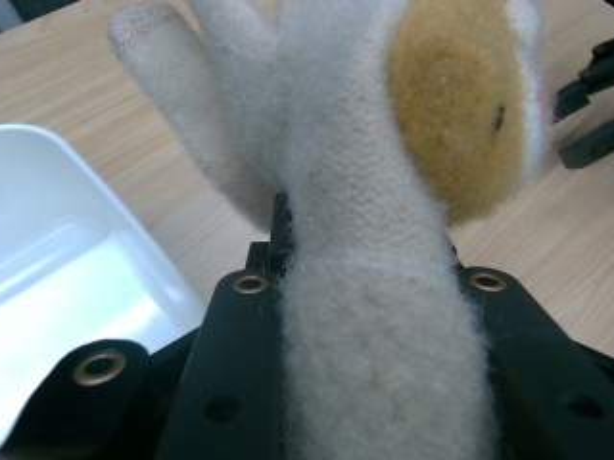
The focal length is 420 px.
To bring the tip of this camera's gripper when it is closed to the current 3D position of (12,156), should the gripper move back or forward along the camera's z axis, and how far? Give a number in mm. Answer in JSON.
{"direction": "forward", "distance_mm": 128}

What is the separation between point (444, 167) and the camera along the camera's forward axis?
7.9cm

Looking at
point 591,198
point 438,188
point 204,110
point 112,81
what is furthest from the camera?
point 112,81

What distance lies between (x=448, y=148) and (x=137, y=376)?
0.214ft

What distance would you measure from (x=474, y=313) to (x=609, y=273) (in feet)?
0.994

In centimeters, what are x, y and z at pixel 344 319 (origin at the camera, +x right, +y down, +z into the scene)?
(0.6, 1.4, 6.7)

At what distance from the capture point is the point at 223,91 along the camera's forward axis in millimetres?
110

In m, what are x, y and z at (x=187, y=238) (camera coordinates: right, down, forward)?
(-0.084, 0.006, 0.296)

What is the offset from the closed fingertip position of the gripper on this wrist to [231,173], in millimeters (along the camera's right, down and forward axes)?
(-28, -11, 10)

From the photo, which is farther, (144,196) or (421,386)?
(144,196)

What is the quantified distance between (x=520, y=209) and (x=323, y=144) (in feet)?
0.961

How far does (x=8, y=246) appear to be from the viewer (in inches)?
10.89

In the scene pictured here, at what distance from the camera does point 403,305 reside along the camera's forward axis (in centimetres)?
6.7

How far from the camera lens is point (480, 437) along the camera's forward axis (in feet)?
0.190

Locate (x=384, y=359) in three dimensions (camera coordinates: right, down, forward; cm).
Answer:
(1.2, 2.0, 6.3)

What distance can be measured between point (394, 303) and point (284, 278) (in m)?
0.023

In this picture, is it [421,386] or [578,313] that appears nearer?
[421,386]

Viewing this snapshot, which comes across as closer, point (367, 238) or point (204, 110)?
point (367, 238)

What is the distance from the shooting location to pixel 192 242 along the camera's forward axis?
0.968ft

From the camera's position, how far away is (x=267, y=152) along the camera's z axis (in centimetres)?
10.5

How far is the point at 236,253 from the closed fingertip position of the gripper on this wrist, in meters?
0.194

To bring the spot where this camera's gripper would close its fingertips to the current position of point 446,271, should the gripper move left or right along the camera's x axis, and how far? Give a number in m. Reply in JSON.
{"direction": "right", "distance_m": 0.018}

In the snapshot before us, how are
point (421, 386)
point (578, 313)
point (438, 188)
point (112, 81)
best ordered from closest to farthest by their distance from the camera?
point (421, 386) → point (438, 188) → point (578, 313) → point (112, 81)

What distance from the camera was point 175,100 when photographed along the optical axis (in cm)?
11.4

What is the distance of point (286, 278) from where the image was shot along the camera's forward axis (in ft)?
0.263

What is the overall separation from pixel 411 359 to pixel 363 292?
1.3 centimetres

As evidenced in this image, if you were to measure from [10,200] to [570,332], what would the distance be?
37.4cm
